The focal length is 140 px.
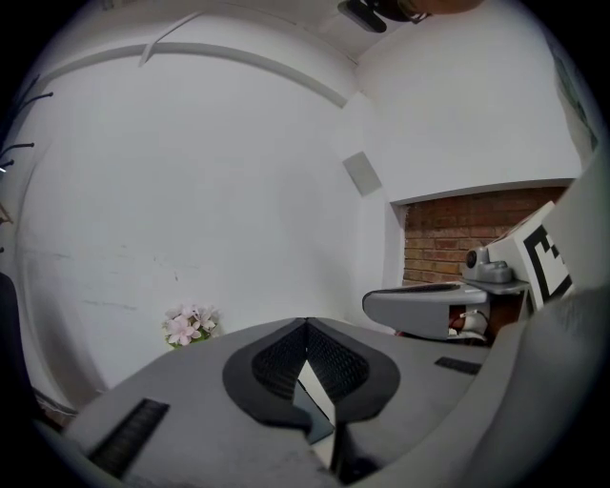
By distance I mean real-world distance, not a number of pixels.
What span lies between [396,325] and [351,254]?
2.370ft

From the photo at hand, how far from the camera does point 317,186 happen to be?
68.6cm

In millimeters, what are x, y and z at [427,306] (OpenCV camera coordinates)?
(84, 44, 77)

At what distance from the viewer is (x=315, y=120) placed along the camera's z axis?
69.6 centimetres

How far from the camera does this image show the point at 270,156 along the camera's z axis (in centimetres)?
56.2

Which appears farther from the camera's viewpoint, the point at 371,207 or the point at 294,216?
the point at 371,207

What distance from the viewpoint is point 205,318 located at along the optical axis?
0.349 m

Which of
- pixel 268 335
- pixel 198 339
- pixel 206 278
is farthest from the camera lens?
pixel 206 278

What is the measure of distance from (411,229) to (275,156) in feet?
2.787

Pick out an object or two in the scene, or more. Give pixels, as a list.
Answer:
- notebook (320, 408)

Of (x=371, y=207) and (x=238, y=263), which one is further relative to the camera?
(x=371, y=207)

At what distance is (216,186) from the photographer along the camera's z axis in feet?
1.507

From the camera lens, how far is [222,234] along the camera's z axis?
0.473 m

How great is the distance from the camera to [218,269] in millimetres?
462

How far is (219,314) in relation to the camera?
17.77 inches

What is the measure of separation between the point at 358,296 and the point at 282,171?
79.3 cm

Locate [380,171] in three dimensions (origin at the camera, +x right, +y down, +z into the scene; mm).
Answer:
(422, -410, 708)

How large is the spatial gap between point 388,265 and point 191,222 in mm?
924
